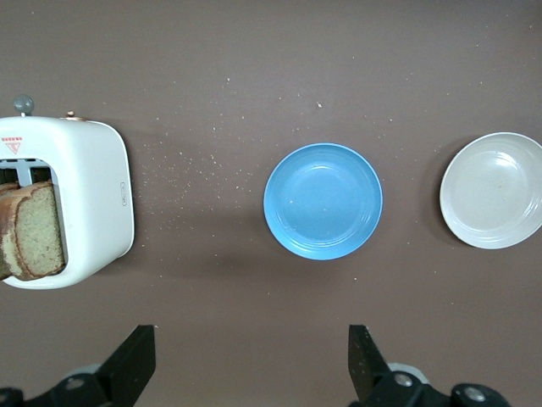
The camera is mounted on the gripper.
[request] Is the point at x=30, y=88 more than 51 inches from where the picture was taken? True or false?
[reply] false
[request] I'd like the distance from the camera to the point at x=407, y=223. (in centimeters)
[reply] 58.0 centimeters
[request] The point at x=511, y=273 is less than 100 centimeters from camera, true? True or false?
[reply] true
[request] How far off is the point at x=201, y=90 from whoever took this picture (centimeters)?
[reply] 53.6 centimeters
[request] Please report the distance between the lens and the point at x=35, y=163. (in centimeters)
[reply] 39.8 centimeters
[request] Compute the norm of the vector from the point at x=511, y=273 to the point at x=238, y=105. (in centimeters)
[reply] 57.9 centimeters
